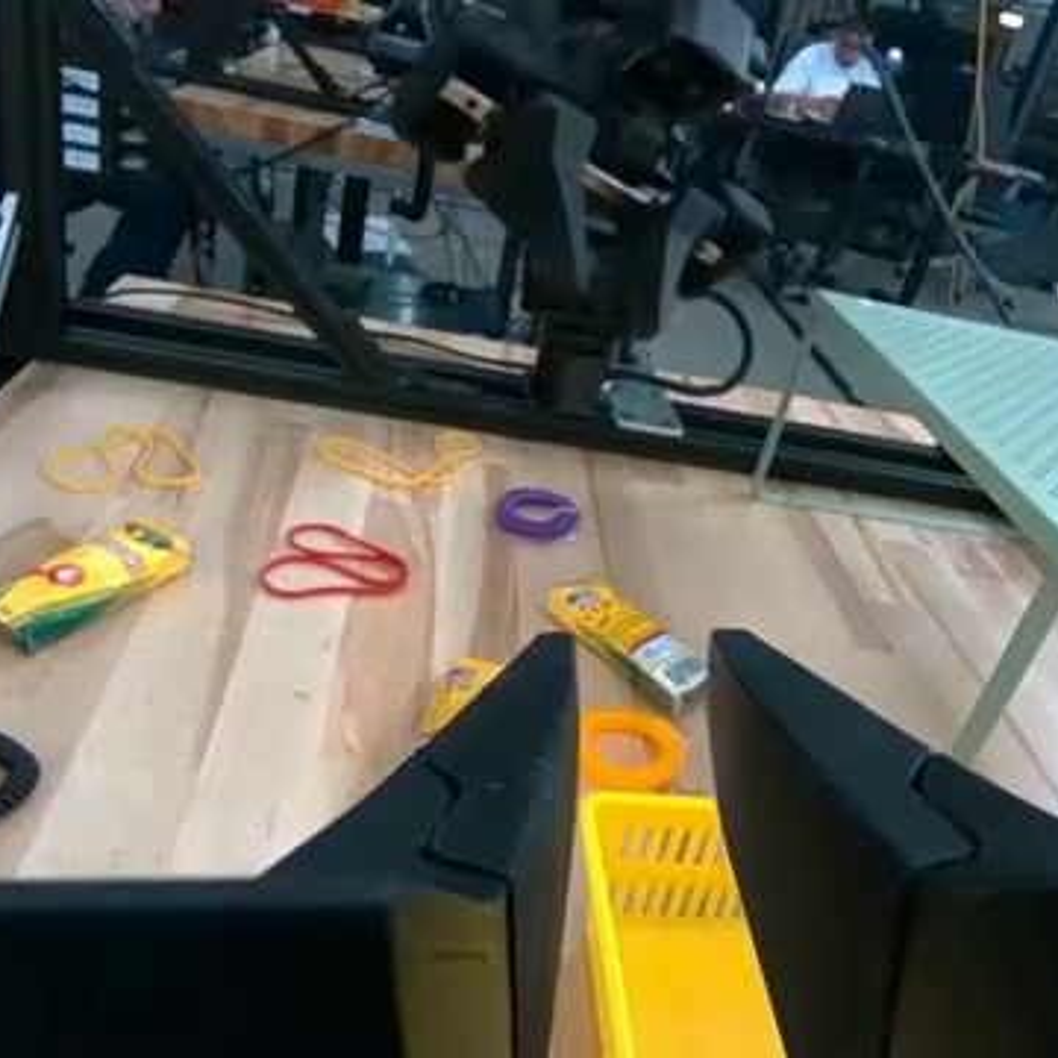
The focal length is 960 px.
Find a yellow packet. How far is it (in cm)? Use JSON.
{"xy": [42, 603], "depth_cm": 40.0}
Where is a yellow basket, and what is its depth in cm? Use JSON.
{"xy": [683, 1003], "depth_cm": 32.4}
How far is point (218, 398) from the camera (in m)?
0.636
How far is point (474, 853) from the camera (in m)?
0.061
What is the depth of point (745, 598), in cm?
56.5
